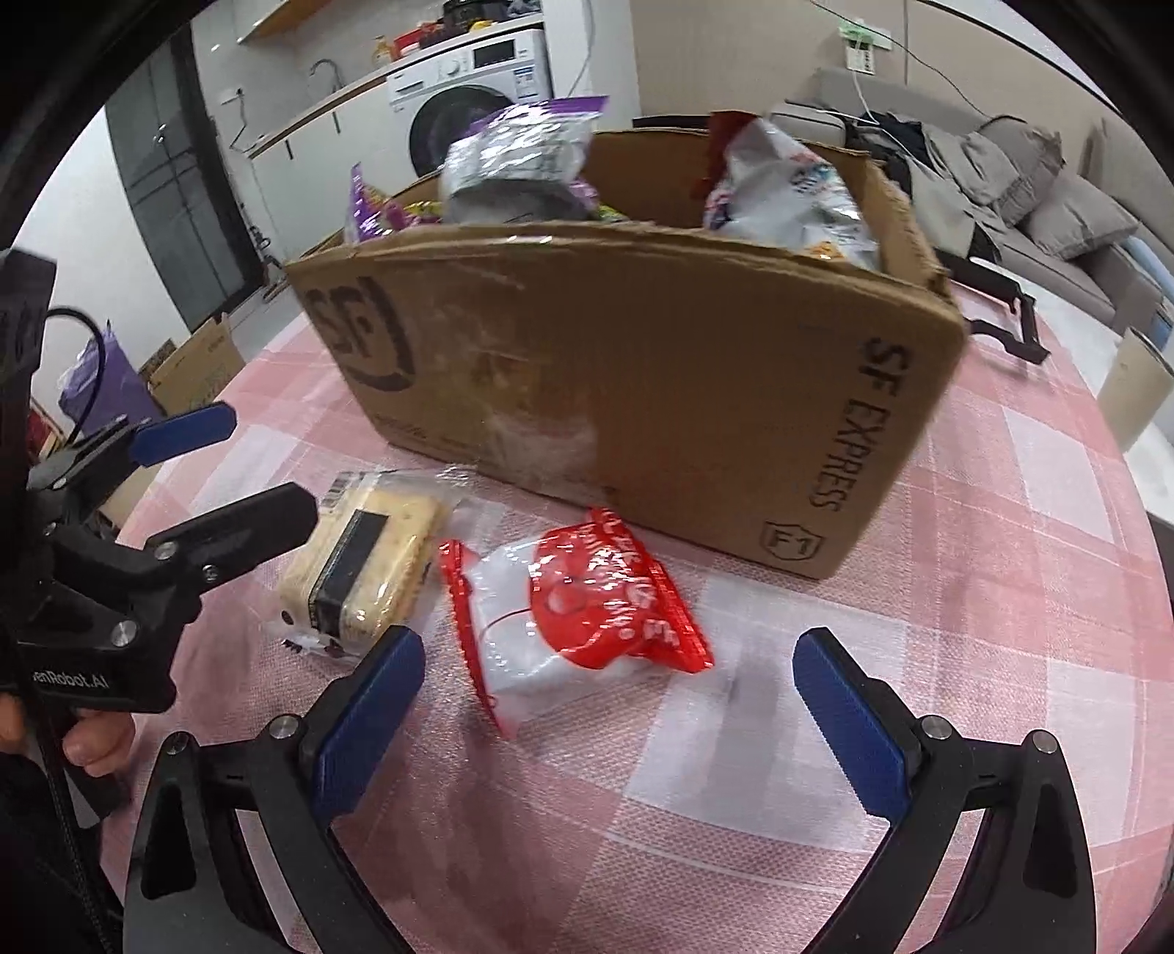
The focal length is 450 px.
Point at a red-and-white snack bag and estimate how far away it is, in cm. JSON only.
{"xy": [560, 614], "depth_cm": 11.7}
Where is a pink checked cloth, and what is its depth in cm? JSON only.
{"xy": [670, 813], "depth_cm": 10.5}
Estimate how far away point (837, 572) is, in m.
0.144
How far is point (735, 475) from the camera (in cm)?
11.4
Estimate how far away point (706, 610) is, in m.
0.141
